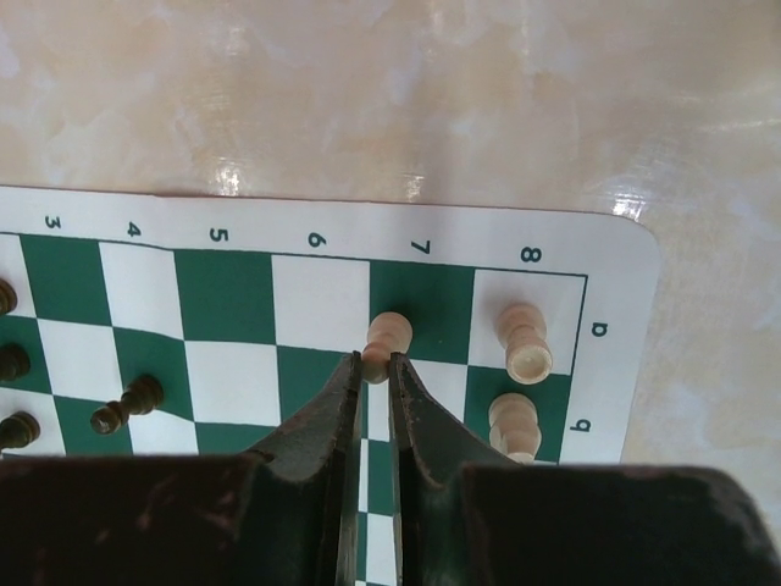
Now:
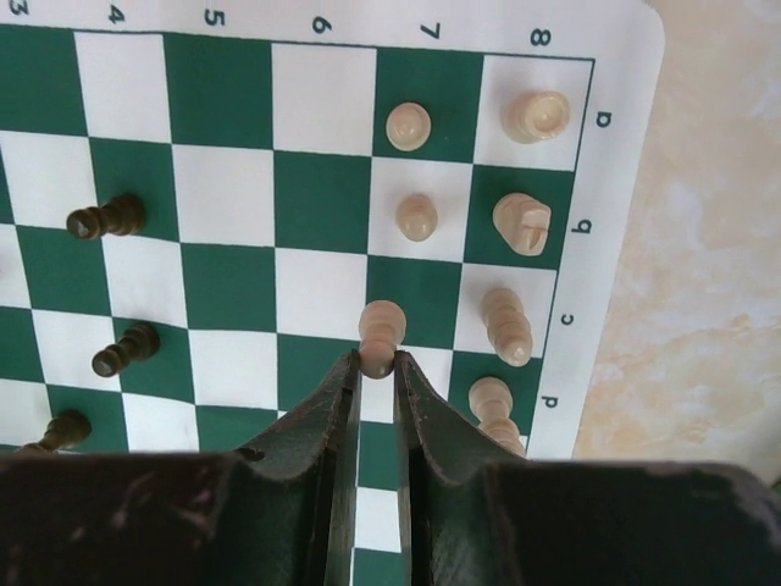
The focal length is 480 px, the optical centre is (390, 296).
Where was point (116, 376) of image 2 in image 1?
hidden
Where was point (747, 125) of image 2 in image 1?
[753, 336]
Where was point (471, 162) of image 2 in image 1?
[466, 364]
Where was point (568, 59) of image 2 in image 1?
[559, 274]
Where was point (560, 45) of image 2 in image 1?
[551, 262]
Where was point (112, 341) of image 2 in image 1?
hidden
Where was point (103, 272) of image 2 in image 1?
[128, 438]
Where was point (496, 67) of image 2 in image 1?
[487, 280]
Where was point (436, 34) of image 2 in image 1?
[426, 250]
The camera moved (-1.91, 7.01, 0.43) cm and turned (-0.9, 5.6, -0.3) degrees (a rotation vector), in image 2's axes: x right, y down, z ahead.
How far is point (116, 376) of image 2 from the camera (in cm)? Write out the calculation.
Same point in image 1: hidden, so can't triangulate
Depth by eye ≈ 21.4 cm
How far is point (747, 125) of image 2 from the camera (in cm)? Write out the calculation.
Same point in image 1: (753, 336)
Lens distortion: small
Without the rotation = (753, 336) rotated by (0.9, -5.6, 0.3) degrees = (684, 328)
Parallax in y = 328 - 125 = 203 px
Pixels from centre = 328 - 296 = 32 px
Depth = (focal length * move down - pixels from centre * move ahead) / parallax = (480 * 7.01 - 32 * 0.43) / 203 = (3364.8 - 13.76) / 203 = 3351.04 / 203 = 16.5 cm
